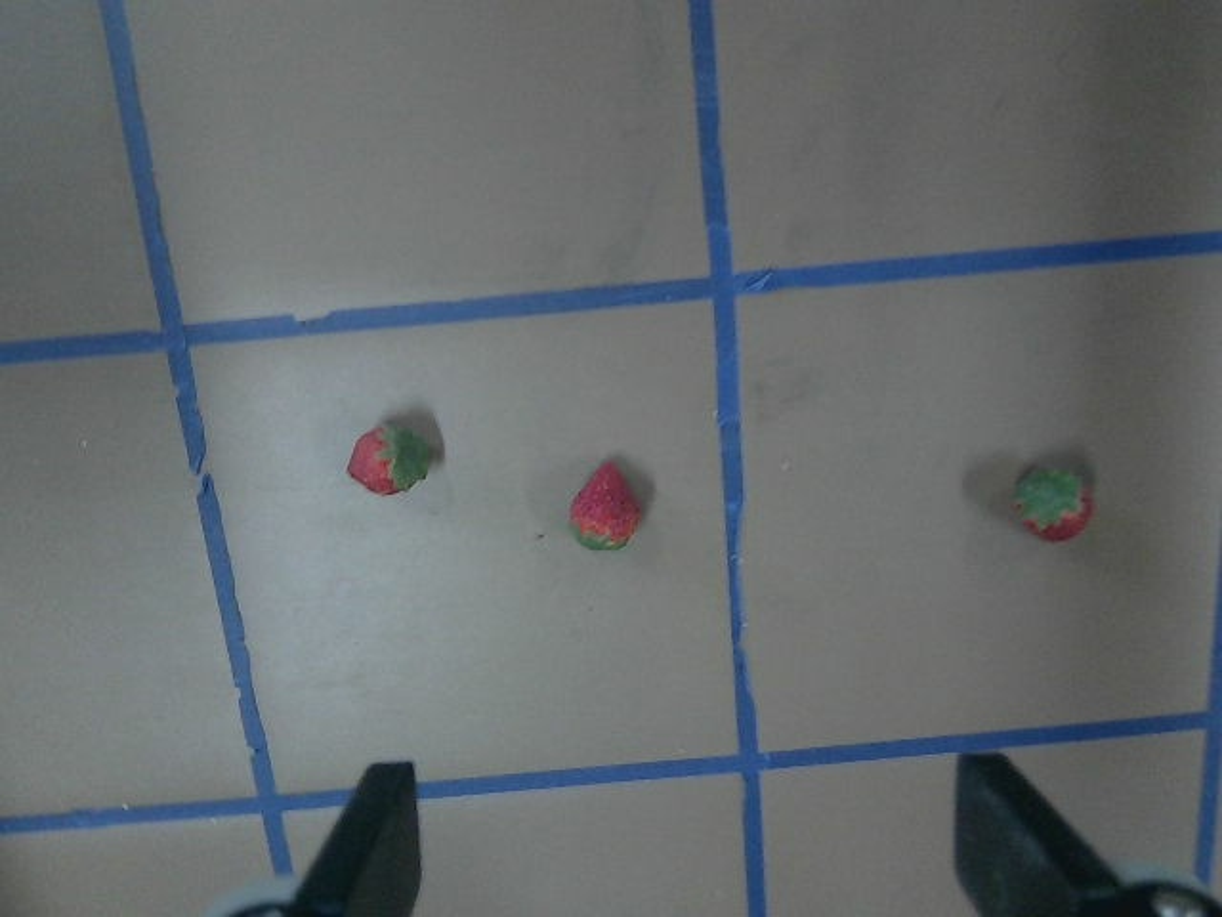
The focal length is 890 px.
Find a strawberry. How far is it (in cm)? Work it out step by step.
Location: (604, 514)
Edge pixels: (578, 540), (629, 488)
Span in pixels = √((629 - 578)² + (540 - 488)²) = 73 px
Real span ≈ 3.4 cm
Depth = focal length × real span / span in pixels = 890 × 3.4 / 73 = 41.5 cm
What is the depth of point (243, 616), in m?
0.428
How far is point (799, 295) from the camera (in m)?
0.396
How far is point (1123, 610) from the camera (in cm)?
43.6
